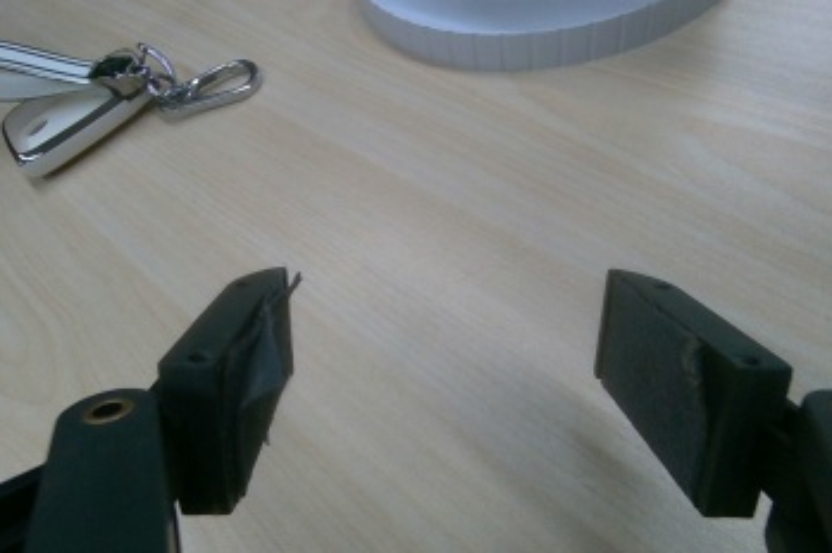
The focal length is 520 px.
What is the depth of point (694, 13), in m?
0.183
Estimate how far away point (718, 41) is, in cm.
17.9
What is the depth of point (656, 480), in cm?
11.6
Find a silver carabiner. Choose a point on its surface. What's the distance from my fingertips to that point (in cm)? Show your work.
Where the fingertips would meet: at (438, 297), depth ~ 11.2 cm
Silver carabiner: at (189, 98), depth ~ 22.4 cm
Ahead = object depth - fingertip depth = 22.4 - 11.2 = 11.2 cm
Right of the fingertips ~ -9.9 cm
Down from the fingertips ~ -7.9 cm
Straight-line distance = sqrt(ahead**2 + right**2 + down**2) = sqrt(11.2**2 + (-9.9)**2 + (-7.9)**2) = 16.9 cm
